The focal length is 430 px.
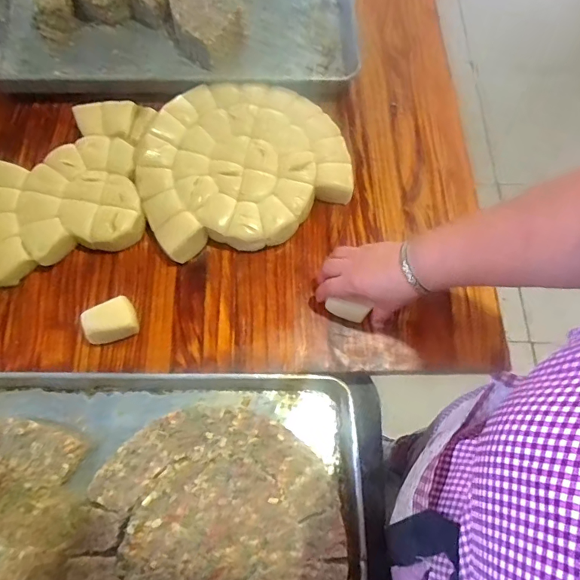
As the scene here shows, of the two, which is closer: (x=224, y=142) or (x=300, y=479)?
(x=300, y=479)

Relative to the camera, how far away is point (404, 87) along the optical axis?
2.471 feet

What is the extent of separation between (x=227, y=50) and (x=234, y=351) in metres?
0.509

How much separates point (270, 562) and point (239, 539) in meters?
0.042

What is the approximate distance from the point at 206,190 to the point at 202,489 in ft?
1.267

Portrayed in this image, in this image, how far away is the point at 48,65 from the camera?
0.732 metres

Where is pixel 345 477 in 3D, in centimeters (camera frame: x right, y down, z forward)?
(7.1, 24.0, 55.2)

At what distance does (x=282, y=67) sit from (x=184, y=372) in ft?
1.814

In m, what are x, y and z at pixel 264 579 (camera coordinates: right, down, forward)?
(-0.028, 0.316, 0.473)

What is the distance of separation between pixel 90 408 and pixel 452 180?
631 mm

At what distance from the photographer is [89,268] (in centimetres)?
60.8

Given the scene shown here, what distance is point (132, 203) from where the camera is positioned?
0.606m

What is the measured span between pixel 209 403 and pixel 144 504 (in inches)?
5.56

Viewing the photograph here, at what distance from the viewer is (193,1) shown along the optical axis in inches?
28.74

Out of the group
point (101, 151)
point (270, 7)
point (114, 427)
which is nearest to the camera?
point (114, 427)

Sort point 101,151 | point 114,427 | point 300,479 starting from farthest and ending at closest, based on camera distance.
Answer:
point 101,151 → point 114,427 → point 300,479

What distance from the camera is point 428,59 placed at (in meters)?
0.789

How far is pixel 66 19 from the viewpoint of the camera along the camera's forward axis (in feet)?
2.517

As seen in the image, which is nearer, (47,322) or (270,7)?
(47,322)

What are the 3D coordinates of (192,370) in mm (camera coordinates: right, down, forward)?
(-125, 103, 557)

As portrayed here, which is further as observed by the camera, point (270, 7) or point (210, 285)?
point (270, 7)

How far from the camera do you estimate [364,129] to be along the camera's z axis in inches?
28.57

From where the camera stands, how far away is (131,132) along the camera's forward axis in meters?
0.656
